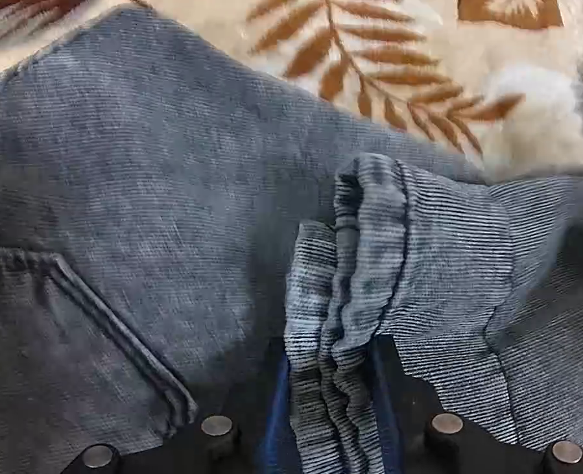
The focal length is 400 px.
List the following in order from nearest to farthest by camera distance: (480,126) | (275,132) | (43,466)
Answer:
1. (43,466)
2. (275,132)
3. (480,126)

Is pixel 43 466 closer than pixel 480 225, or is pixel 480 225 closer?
pixel 43 466

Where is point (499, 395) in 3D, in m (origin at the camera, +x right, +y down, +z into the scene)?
(0.079, 0.061, 0.129)

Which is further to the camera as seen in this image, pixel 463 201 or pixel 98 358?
pixel 463 201

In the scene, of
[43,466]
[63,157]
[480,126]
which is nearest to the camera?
[43,466]

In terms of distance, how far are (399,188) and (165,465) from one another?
9.5 centimetres

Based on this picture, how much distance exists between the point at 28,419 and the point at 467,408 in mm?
145

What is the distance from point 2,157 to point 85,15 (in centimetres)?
8.0

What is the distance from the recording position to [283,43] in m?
0.17

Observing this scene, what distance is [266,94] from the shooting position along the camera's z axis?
0.422 feet

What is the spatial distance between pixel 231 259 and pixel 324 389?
0.05m

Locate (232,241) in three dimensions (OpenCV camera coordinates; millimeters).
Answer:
(-18, 1, 122)

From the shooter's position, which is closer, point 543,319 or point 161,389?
point 161,389

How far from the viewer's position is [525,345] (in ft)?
0.46

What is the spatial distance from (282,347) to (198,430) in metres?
0.04

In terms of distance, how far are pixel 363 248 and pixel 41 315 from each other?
97 millimetres

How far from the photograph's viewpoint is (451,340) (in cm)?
13.2

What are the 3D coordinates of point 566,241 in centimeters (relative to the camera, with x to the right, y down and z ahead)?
(12.3, 0.1, 14.9)

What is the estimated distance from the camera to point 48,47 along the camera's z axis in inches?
4.39

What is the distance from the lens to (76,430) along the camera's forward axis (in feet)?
0.31

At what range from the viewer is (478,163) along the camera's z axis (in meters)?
0.18

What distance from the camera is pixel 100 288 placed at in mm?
107

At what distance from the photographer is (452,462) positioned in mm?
65
